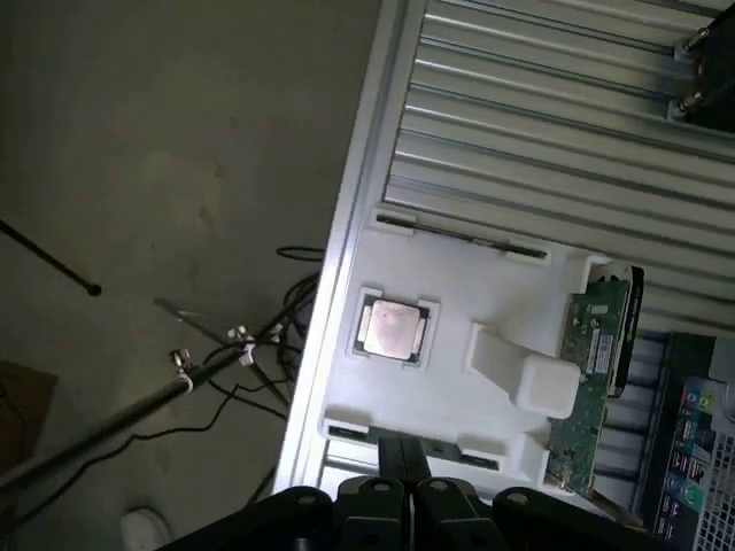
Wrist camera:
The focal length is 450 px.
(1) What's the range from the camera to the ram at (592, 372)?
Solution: 312 millimeters
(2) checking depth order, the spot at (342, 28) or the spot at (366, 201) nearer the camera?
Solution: the spot at (366, 201)
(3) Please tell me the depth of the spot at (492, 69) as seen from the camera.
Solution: 379 millimeters
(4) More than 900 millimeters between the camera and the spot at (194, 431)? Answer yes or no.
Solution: yes
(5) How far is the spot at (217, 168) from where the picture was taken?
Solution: 1235 millimeters
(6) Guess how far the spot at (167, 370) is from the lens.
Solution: 1216 millimeters
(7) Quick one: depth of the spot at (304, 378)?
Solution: 375 millimeters
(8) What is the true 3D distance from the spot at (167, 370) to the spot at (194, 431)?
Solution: 180 millimeters
